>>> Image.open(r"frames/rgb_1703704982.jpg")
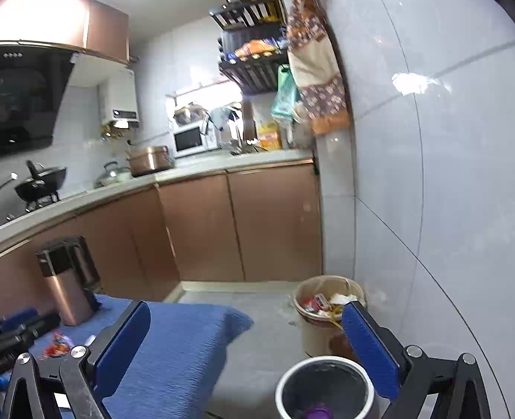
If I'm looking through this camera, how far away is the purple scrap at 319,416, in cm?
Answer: 46.2 centimetres
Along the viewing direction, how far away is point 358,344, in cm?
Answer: 8.2 centimetres
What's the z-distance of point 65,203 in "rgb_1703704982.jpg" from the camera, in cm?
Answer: 64.5 centimetres
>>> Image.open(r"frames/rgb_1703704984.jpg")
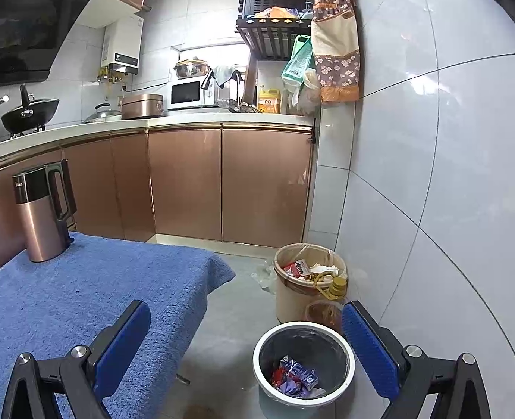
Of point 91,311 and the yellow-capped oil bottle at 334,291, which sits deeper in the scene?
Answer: The yellow-capped oil bottle at 334,291
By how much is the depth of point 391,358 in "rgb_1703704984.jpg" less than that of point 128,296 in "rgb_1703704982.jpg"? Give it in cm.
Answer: 86.3 centimetres
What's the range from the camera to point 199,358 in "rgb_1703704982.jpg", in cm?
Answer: 35.2 centimetres
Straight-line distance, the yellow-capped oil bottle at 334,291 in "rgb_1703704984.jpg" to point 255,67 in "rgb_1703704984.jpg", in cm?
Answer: 152.3 centimetres
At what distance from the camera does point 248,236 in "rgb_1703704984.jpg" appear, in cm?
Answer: 127.3 centimetres
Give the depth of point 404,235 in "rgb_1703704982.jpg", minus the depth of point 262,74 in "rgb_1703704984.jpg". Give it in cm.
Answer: -104.2 centimetres
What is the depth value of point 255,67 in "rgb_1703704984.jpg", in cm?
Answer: 142.7 centimetres
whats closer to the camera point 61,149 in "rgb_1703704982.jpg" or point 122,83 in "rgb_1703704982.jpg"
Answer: Point 61,149 in "rgb_1703704982.jpg"
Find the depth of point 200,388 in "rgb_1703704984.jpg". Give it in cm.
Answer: 54.3 centimetres
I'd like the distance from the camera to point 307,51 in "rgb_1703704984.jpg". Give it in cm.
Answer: 75.3 centimetres
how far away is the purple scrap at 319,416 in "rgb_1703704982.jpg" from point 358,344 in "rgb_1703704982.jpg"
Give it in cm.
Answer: 69.2 centimetres
